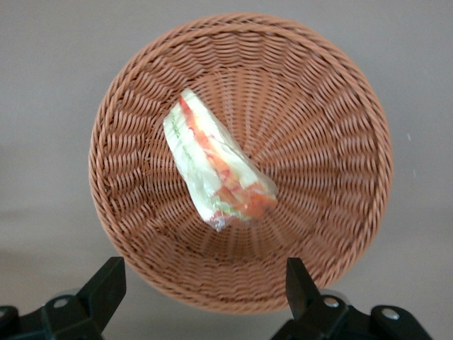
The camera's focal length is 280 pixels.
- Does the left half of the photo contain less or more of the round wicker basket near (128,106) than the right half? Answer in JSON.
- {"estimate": "more"}
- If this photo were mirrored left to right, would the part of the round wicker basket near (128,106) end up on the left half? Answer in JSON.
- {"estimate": "no"}
